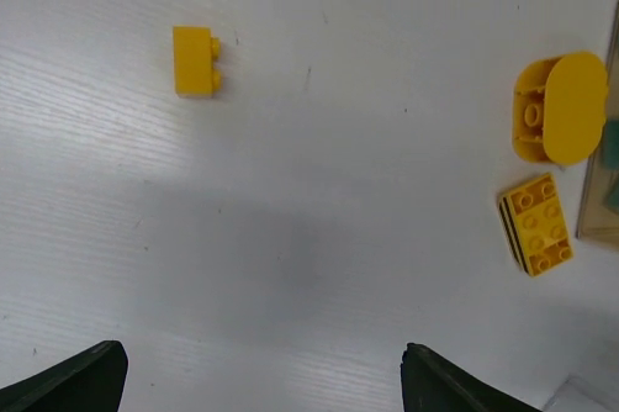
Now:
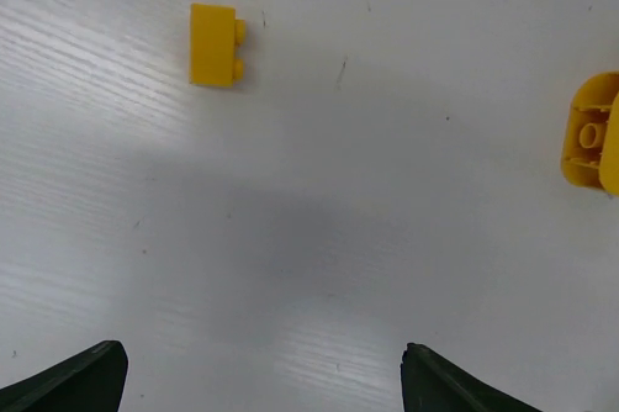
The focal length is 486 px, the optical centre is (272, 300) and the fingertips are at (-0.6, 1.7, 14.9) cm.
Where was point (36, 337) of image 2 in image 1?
[53, 336]
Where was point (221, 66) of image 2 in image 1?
[201, 79]
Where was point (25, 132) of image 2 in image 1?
[36, 149]
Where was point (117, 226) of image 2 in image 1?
[120, 227]
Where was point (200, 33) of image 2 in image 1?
[181, 51]
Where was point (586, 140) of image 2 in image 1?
[530, 119]
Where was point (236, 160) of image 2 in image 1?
[222, 163]
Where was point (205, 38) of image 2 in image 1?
[186, 55]
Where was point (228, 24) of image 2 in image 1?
[205, 41]
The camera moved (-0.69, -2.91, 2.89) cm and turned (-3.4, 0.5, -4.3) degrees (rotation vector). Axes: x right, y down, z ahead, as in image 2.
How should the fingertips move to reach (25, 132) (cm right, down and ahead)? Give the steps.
In image 1: (36, 149)
Lens distortion: small
Corrected for the turn = (36, 149) rotated by (3.4, -0.5, 4.3) degrees = (39, 98)
Shift in y = 98 − 132 = -34 px
Pixels from centre = 98 − 300 = -202 px
Depth = (focal length × move down − pixels from centre × move ahead) / shift = (486 × (-2.91) − (-202) × 2.89) / (-34) = (-1414.26 − (-583.78)) / (-34) = -830.48 / (-34) = 24.4 cm
Right of the camera ≈ -12.6 cm
Down from the camera ≈ -8.5 cm
From the fingertips = (right, down, depth) − fingertips = (-12.6, -8.5, 24.4) − (-0.6, 1.7, 14.9) = (-12.0, -10.2, 9.5) cm
Between the fingers? no
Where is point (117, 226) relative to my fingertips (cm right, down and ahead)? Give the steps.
In image 1: (120, 227)
Lens distortion: small
Corrected for the turn = (120, 227) rotated by (3.4, -0.5, 4.3) degrees = (121, 185)
Shift in y = 185 − 226 = -41 px
Pixels from centre = 185 − 300 = -115 px
Depth = (focal length × move down − pixels from centre × move ahead) / shift = (486 × (-2.91) − (-115) × 2.89) / (-41) = (-1414.26 − (-332.35)) / (-41) = -1081.91 / (-41) = 26.4 cm
Right of the camera = (x − centre x) × depth / focal length = (117 − 272) × 26.4 / 486 = -8.4 cm
Down from the camera = (y − centre y) × depth / focal length = (226 − 300) × 26.4 / 486 = -4.0 cm
From the fingertips = (right, down, depth) − fingertips = (-8.4, -4.0, 26.4) − (-0.6, 1.7, 14.9) = (-7.8, -5.7, 11.5) cm
Between the fingers? no
